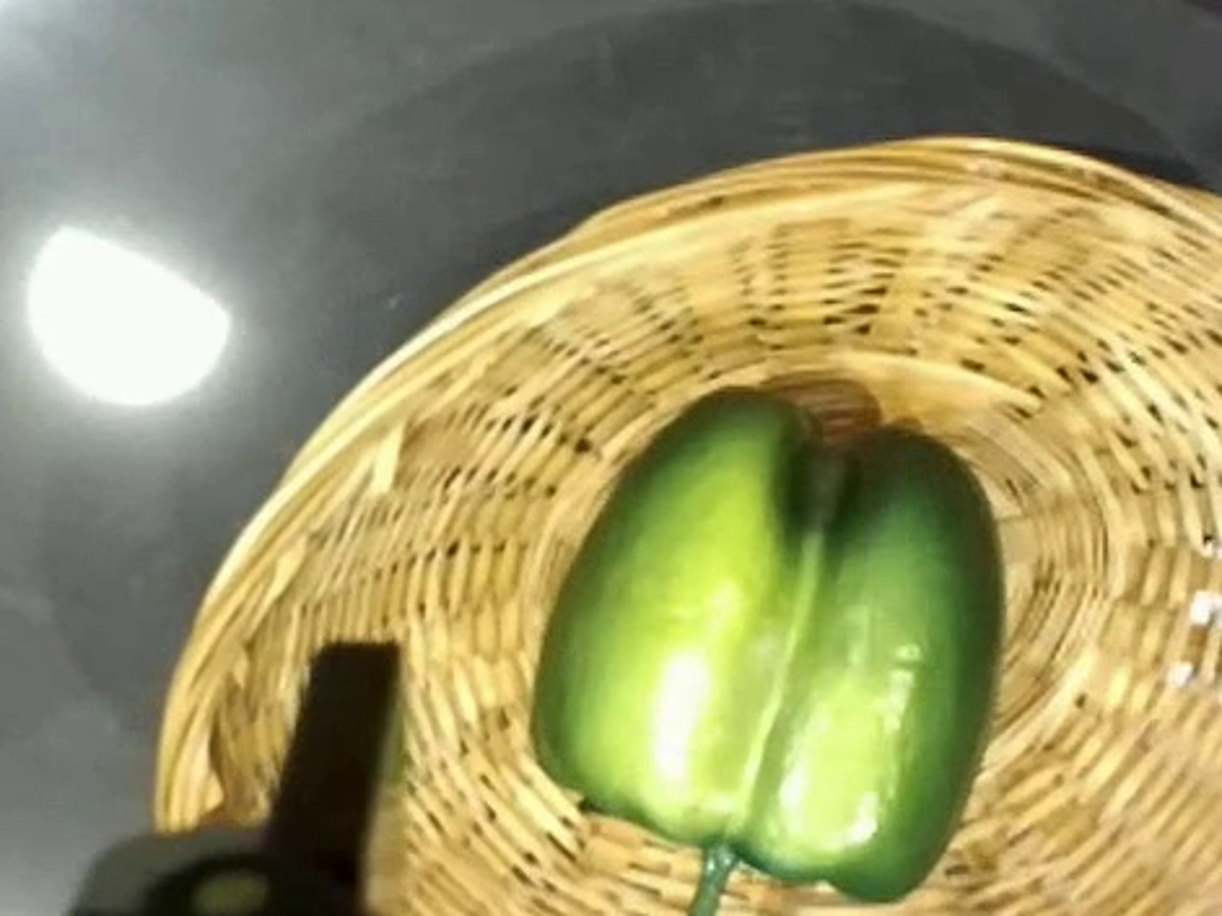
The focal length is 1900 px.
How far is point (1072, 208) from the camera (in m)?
0.315
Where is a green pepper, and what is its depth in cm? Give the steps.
Location: (774, 616)
Opposite edges: (672, 424), (882, 901)
Size in the image = √((882 - 672)² + (901 - 424)²) = 521 px
True size ≈ 8.7 cm
Distance from the camera = focal length × true size / size in the image = 1900 × 8.7 / 521 = 31.7 cm
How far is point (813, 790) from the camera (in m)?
0.310
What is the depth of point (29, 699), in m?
0.398
